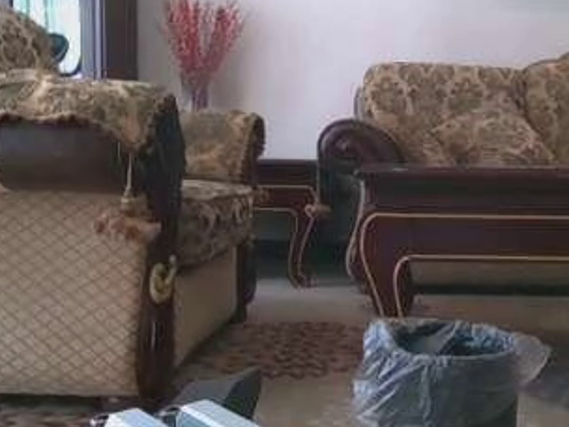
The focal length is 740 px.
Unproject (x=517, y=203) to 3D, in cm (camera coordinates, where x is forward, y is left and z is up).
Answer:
(157.4, -51.2, 2.3)

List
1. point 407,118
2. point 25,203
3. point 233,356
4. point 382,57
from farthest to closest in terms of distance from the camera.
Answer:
1. point 382,57
2. point 407,118
3. point 233,356
4. point 25,203

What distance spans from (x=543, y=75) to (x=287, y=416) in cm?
236.7

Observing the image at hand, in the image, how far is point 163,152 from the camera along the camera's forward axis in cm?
154.4

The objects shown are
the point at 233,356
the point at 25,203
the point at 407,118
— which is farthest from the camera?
the point at 407,118

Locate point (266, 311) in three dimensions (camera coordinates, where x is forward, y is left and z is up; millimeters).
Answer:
(2540, 55, -333)

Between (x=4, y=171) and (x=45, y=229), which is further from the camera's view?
(x=45, y=229)

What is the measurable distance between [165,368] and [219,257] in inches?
21.22

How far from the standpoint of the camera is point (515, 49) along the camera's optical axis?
3.539 metres

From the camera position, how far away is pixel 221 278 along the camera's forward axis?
2.128 metres

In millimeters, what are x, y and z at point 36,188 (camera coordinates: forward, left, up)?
(1436, 450, 47)

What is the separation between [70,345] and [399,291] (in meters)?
0.683

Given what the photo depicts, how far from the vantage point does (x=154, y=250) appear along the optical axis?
155.9cm

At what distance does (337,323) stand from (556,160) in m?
1.464

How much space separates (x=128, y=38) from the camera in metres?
3.721

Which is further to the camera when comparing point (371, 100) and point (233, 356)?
point (371, 100)

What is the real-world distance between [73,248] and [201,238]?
0.992 feet

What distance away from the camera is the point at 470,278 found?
2744 mm

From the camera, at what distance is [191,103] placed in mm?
3485

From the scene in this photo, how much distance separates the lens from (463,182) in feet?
5.152

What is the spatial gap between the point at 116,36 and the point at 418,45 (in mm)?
1438

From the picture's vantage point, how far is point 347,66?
3687 mm

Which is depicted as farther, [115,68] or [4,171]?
[115,68]
